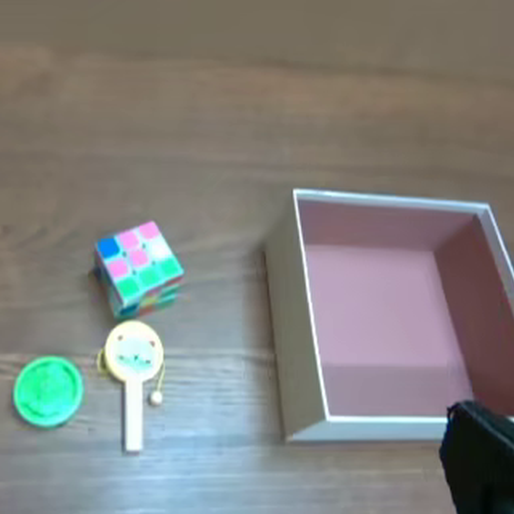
- open gripper how much for the green round toy? Roughly is fine. Tell me briefly.
- Around 5 cm, I'd say.
- will need to grip the pastel puzzle cube, how wide is it
Roughly is fine. Tell me briefly.
- Probably around 6 cm.
